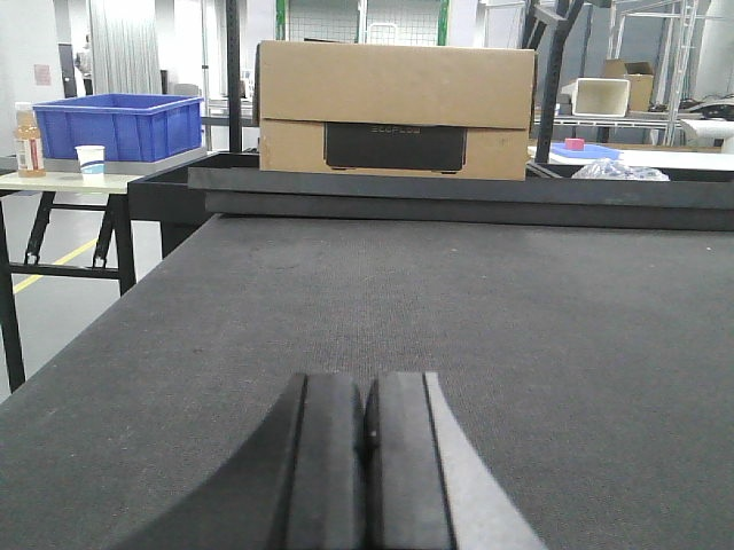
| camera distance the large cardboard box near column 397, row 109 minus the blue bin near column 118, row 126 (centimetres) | -50.5 |
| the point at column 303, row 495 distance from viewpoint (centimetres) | 7.7 |
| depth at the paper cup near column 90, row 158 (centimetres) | 137.2 |
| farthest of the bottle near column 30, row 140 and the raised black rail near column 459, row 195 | bottle |
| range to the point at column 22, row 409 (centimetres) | 41.3 |
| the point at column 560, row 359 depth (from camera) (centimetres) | 50.6 |
